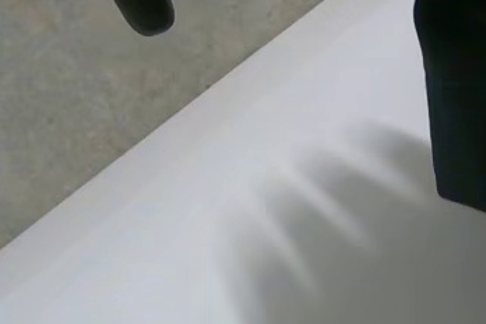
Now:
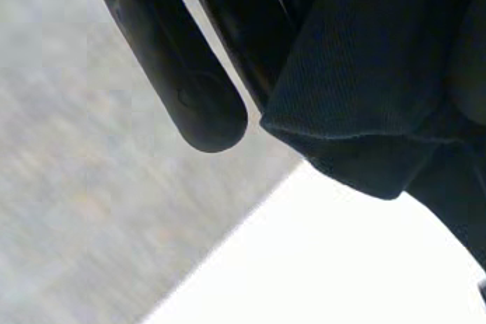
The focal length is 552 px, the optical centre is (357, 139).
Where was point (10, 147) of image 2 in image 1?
out of view
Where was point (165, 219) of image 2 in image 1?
[128, 54]
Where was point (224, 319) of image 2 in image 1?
[182, 153]
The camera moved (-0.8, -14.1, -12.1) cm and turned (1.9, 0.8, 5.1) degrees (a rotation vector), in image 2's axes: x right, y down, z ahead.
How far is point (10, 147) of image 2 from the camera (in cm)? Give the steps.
Match in image 1: out of view, so can't triangulate
Depth by eye ≈ 57.2 cm
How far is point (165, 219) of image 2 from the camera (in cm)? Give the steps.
Match in image 1: (128, 54)
Lens distortion: small
Without the rotation = (128, 54) rotated by (-1.9, -0.8, -5.1) degrees = (114, 93)
Shift in y = 93 − 219 = -126 px
Pixels from centre = 93 − 139 = -46 px
Depth = (focal length × move down − pixels from centre × move ahead) ÷ shift = (552 × (-14.1) − (-46) × (-12.1)) ÷ (-126) = (-7783.2 − 556.6) ÷ (-126) = -8339.8 ÷ (-126) = 66.2 cm
